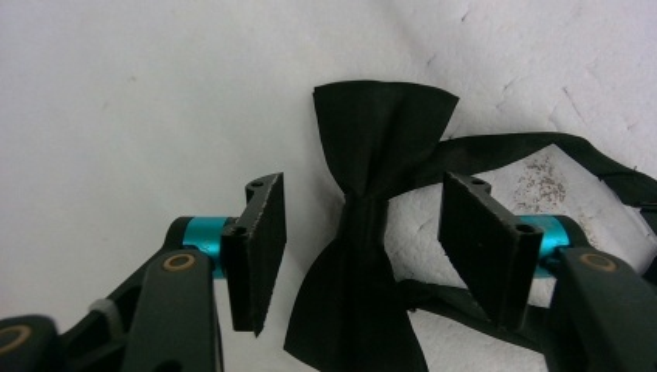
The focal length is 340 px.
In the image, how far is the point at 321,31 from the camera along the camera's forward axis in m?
0.119

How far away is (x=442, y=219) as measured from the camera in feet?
0.307

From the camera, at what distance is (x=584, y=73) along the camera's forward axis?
11.6 cm

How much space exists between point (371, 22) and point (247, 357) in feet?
0.429

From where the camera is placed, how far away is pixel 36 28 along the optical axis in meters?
0.124

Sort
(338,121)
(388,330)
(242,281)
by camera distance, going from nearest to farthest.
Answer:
(242,281) < (388,330) < (338,121)

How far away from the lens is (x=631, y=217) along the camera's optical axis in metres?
0.117

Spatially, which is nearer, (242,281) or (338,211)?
(242,281)

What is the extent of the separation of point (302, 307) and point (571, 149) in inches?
4.02

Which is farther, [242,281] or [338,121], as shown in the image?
[338,121]

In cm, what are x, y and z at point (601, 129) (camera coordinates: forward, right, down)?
(11.7, 9.6, -2.0)

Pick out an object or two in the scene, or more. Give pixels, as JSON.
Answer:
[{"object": "bow tie", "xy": [372, 192]}]

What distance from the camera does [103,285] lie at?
128 mm

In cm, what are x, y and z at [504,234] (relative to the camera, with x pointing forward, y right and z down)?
(6.6, 3.5, 1.0)

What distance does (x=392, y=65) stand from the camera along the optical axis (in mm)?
119

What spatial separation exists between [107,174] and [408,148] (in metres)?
0.110

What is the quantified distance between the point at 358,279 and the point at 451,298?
33 millimetres

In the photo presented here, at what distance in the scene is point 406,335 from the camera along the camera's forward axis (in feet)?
0.295
